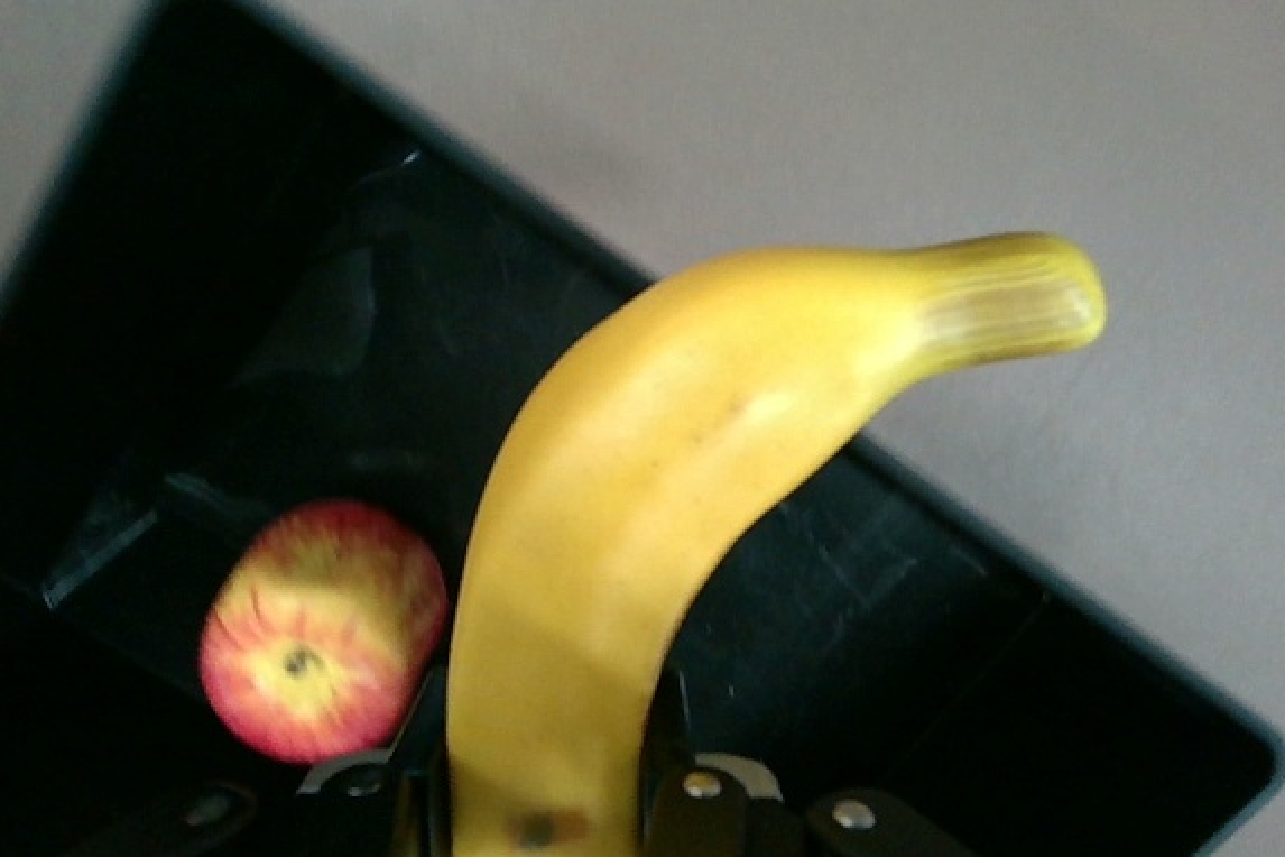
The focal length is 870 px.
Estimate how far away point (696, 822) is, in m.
0.11
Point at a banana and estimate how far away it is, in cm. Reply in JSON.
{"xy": [714, 393], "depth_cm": 11.4}
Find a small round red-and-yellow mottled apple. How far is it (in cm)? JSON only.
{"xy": [324, 624], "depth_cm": 24.6}
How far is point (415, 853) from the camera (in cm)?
11.7
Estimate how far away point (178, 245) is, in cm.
24.4
